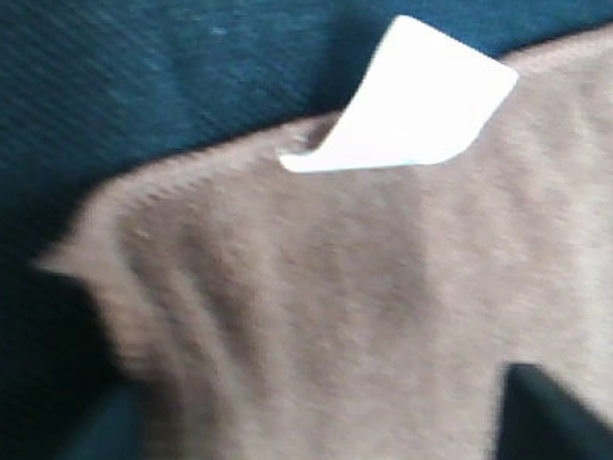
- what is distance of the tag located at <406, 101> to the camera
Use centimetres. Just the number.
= 12.7
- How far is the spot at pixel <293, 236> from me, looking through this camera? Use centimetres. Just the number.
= 12.7
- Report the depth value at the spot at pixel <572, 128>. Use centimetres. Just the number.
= 15.3
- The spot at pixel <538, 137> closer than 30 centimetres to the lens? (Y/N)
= Y.
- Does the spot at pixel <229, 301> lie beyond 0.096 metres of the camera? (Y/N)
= Y.
